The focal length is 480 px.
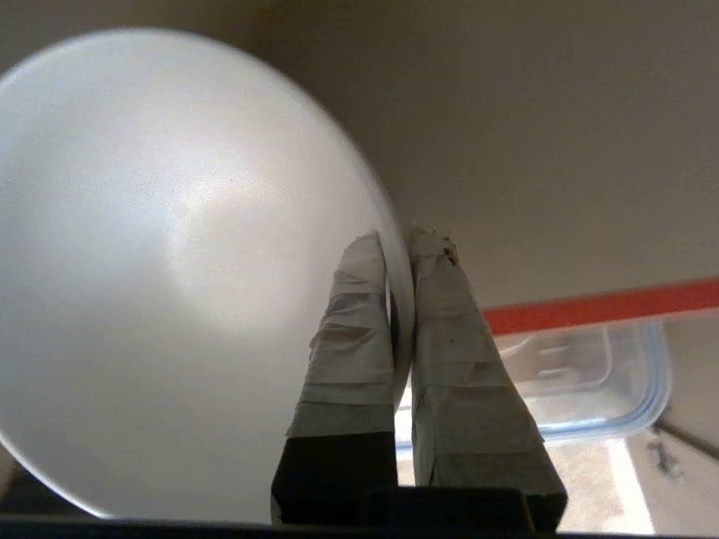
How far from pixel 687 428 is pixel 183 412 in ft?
1.22

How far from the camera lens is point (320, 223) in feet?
0.48

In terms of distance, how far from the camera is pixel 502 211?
0.17 metres

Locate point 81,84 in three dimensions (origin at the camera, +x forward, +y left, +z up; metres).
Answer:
(0.117, 0.067, 0.045)

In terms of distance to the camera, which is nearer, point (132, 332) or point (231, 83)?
point (231, 83)

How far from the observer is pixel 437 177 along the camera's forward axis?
0.18 meters

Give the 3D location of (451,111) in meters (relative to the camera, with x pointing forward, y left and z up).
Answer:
(0.178, -0.034, 0.058)

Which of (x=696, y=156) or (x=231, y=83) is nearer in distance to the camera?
(x=231, y=83)

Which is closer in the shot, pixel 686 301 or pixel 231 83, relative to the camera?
pixel 231 83

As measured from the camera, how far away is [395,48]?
18.3 cm

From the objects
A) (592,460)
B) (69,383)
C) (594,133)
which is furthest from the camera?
(592,460)

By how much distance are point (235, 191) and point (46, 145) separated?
5.1 centimetres

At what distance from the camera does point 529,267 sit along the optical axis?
16.3 cm

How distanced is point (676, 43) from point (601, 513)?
1.924 ft

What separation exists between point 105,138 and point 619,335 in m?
0.32

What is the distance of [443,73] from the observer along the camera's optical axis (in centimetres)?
18.0

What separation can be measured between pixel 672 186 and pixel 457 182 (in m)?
0.07

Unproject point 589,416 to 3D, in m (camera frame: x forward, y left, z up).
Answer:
(0.319, -0.152, -0.098)

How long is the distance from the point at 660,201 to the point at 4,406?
20.6cm

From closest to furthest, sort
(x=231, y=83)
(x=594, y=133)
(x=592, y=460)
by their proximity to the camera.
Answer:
1. (x=231, y=83)
2. (x=594, y=133)
3. (x=592, y=460)

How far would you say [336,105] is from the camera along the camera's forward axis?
7.23 inches

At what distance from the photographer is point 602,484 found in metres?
0.58

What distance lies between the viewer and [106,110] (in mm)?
126
